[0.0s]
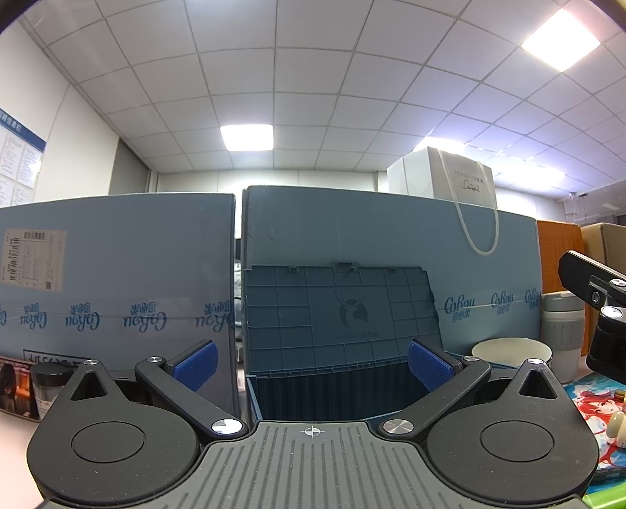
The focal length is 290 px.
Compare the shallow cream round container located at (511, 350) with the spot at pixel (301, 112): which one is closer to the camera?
The shallow cream round container located at (511, 350) is closer to the camera.
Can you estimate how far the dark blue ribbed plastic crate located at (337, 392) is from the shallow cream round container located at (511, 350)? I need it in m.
About 0.232 metres, straight-line.
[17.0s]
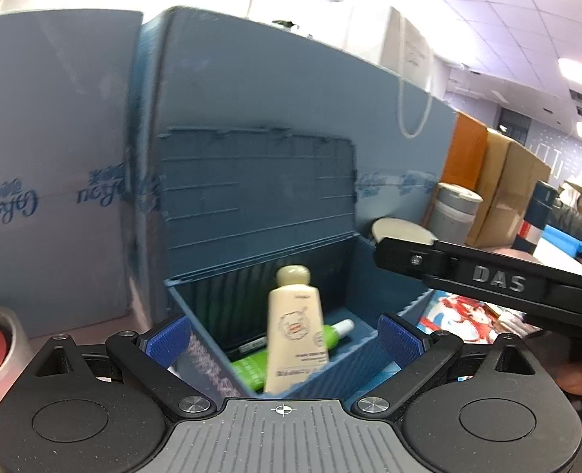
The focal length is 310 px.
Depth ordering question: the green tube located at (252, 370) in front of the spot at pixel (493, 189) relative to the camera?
Yes.
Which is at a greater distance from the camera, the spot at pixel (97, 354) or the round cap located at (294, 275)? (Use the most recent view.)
I think the round cap located at (294, 275).
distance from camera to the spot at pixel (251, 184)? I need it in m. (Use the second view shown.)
Maybe 0.226 metres.
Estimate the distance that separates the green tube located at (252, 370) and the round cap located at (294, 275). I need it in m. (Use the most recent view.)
Just about 0.086 metres.
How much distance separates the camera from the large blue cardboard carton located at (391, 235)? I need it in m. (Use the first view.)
0.319 metres from the camera.
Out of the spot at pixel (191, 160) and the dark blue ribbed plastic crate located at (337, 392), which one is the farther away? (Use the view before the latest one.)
It would be the spot at pixel (191, 160).
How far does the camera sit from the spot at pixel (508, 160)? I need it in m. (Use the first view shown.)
I'd say 3.282 metres.
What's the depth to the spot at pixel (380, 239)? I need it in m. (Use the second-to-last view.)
It's 0.315 metres away.
